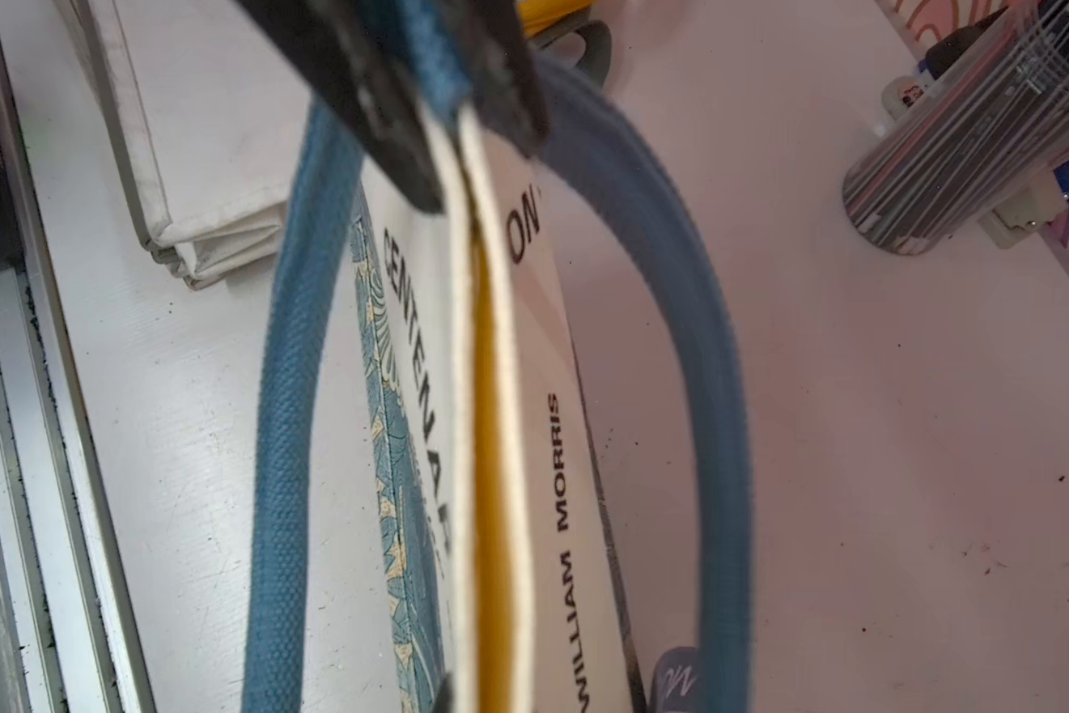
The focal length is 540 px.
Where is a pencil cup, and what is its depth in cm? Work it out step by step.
Location: (999, 121)
Opposite edges: (938, 81), (1021, 188)
Size in pixels = √((1021 − 938)² + (188 − 81)²) = 135 px
Actual size ≈ 8.0 cm
Depth = focal length × actual size ÷ size in pixels = 540 × 8.0 ÷ 135 = 32.0 cm
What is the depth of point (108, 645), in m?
0.34
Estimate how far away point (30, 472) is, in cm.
35.8
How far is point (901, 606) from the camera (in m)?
0.35
